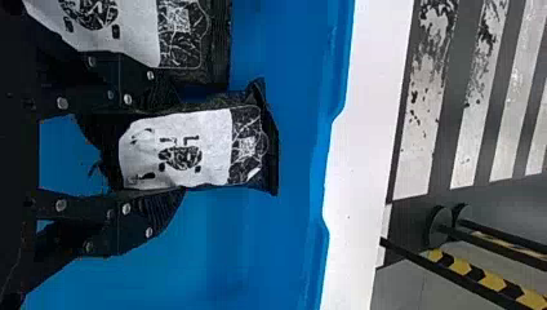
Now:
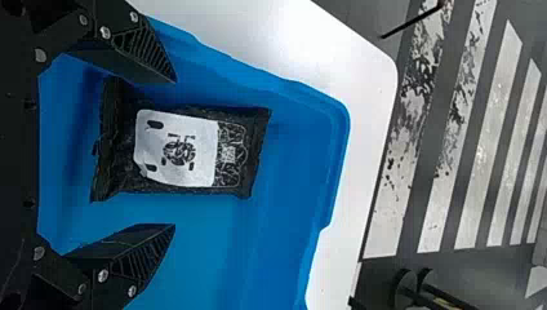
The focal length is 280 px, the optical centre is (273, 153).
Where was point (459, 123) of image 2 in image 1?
[490, 42]
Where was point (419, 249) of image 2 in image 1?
[452, 185]
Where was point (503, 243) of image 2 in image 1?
[543, 171]
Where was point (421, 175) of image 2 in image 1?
[449, 106]
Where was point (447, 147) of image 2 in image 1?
[476, 72]
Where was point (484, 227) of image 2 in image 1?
[522, 156]
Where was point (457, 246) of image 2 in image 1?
[492, 177]
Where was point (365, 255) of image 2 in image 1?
[394, 196]
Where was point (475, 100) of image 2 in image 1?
[508, 13]
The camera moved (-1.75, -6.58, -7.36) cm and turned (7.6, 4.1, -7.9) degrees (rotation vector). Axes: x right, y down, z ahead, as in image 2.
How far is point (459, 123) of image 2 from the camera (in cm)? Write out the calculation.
In image 1: (490, 42)
Lens distortion: small
Corrected for the turn = (490, 42) rotated by (-7.6, -4.1, 7.9) degrees = (462, 114)
Disparity in y = 114 - 123 = -9 px, too small to triangulate
Depth ≈ 234.6 cm
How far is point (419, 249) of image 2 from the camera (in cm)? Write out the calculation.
In image 1: (452, 185)
Lens distortion: small
Corrected for the turn = (452, 185) rotated by (-7.6, -4.1, 7.9) degrees = (421, 244)
Disparity in y = 244 - 249 = -5 px, too small to triangulate
Depth ≈ 224.6 cm
